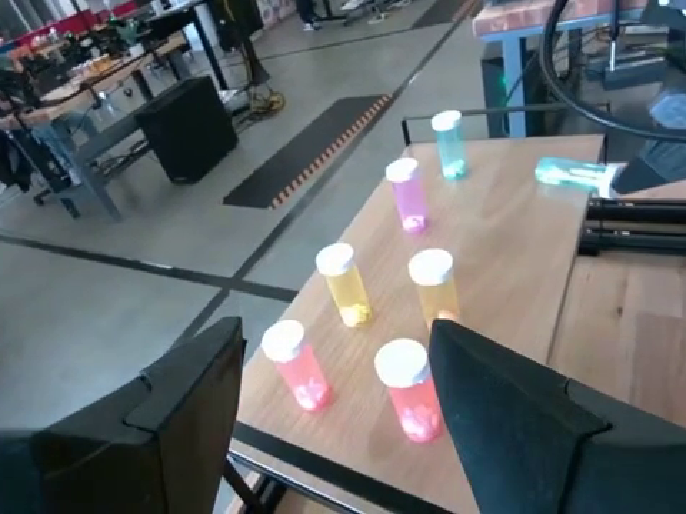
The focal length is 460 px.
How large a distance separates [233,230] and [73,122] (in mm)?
1582

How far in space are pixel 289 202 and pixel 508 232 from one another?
2.35m

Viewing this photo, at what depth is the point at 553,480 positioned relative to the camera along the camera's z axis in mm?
68

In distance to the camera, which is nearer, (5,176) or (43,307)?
(43,307)

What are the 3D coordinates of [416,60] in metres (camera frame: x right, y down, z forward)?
(0.595, -1.611, 3.860)

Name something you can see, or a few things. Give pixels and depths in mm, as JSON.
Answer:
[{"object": "teal bottle", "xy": [448, 143], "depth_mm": 451}, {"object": "pink-lilac bottle", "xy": [406, 193], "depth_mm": 397}]

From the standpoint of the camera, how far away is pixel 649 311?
463mm

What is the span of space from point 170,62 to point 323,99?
4.209ft

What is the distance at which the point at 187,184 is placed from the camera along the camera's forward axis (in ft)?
10.85

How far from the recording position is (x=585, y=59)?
87.45 inches

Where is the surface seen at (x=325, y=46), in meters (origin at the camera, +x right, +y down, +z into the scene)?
(-0.203, -2.299, 5.051)

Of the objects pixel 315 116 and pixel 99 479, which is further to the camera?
pixel 315 116

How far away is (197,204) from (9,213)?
2.39 m

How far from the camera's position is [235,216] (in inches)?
107.23

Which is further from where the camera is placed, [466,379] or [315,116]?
[315,116]

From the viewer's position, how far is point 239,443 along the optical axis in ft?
0.91

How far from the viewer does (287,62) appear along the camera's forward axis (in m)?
5.00

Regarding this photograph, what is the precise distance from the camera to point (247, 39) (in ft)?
14.12
